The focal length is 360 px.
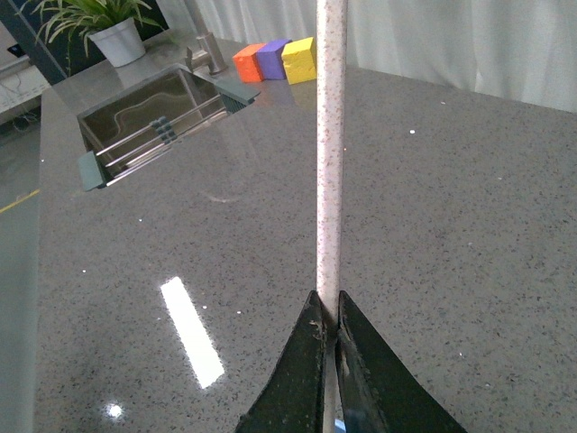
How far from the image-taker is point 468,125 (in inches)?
17.76

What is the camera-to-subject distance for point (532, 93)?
17.66 inches

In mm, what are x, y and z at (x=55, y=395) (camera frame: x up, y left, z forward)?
(-170, 226, 345)

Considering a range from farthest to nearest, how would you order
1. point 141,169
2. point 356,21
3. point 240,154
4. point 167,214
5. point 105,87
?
point 105,87, point 141,169, point 356,21, point 240,154, point 167,214

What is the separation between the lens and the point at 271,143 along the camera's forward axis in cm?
57.8

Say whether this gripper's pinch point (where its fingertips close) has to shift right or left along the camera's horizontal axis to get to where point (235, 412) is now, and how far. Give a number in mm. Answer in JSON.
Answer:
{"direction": "left", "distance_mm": 49}

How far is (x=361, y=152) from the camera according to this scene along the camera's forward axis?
48.4 cm

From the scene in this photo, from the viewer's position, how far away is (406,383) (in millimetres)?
67

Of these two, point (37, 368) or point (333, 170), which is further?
point (37, 368)

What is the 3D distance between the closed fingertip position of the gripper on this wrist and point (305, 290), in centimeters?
24.7

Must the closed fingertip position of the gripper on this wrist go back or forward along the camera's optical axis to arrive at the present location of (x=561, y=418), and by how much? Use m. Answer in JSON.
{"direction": "forward", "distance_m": 0.113}

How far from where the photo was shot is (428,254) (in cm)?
33.0

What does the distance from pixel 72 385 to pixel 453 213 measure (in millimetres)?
412

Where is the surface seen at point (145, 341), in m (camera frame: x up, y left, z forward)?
(-0.121, 0.144, 0.359)

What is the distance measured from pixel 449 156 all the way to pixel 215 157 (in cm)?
36.5

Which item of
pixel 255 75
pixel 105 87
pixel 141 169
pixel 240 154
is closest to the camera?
pixel 240 154

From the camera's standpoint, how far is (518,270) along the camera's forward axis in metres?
0.291

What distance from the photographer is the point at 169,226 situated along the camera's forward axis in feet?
1.636

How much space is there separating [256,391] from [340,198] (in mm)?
247

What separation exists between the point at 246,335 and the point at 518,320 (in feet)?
0.722

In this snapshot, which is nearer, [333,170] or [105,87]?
[333,170]

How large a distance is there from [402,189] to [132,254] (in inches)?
13.95

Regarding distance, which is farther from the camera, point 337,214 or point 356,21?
point 356,21

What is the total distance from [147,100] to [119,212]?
0.686 m

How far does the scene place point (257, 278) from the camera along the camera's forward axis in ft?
1.229

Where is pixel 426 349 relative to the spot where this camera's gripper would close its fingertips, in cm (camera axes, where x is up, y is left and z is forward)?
(-7.4, -9.6, 16.7)

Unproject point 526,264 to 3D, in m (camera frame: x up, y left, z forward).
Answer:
(-0.036, -0.196, 0.292)
